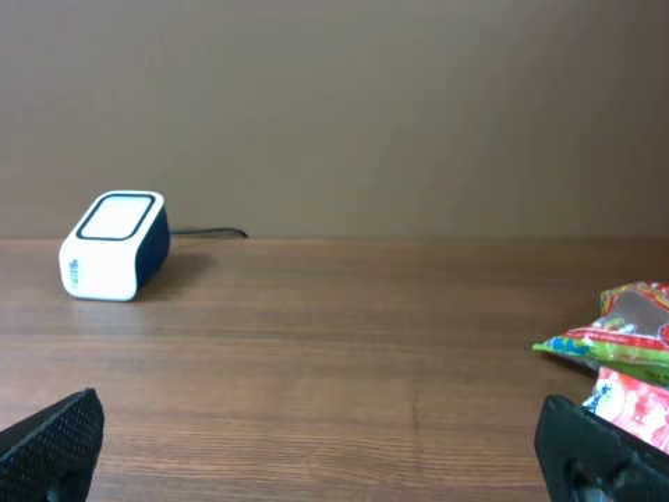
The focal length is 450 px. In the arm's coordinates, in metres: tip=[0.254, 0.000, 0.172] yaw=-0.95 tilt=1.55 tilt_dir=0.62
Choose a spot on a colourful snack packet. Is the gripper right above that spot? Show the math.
Colourful snack packet: pixel (652, 413)
Spot straight below the gripper: below the picture
Offset right in the picture ≈ 0.206 m
Offset up in the picture ≈ 0.139 m
Picture right, in the arm's axes = (cos(yaw), sin(yaw)) = (cos(-0.95), sin(-0.95)) = (0.582, -0.813)
Picture up, in the arm's axes = (-sin(yaw), cos(yaw)) = (0.813, 0.582)
Move = offset right × picture right + offset up × picture up = 0.206 × (0.582, -0.813) + 0.139 × (0.813, 0.582) = (0.233, -0.087) m
Target = tip + move = (0.254, 0.000) + (0.233, -0.087) = (0.487, -0.087) m
Distance to move = √(0.233² + (-0.087)²) = 0.249 m
Lined up (within 0.02 m)? 0.249 ≥ 0.02, so no
